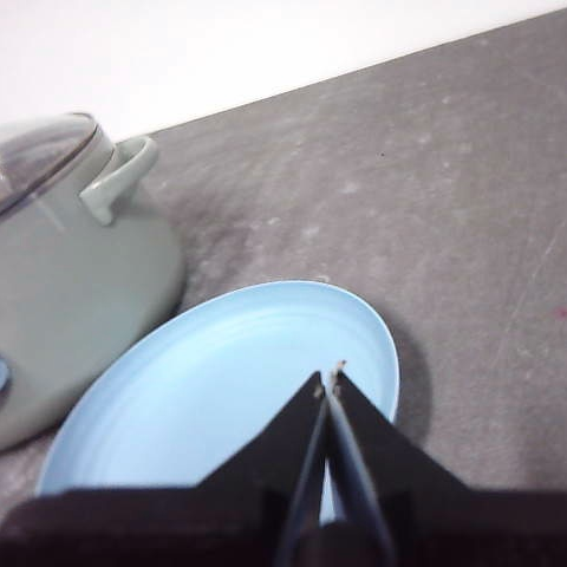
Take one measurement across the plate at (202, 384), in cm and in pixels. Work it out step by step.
Actual size ≈ 19.7 cm
Edge pixels: (54, 440), (388, 331)
Apparent size = √((388 − 54)² + (440 − 331)²) = 351 px
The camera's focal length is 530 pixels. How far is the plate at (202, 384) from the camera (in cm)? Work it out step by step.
Depth = focal length × actual size ÷ apparent size = 530 × 19.7 ÷ 351 = 29.7 cm
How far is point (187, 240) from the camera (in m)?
0.508
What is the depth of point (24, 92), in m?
0.881
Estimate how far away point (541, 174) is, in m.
0.380
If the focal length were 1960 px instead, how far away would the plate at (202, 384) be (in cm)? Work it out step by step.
Depth = focal length × actual size ÷ apparent size = 1960 × 19.7 ÷ 351 = 110.0 cm
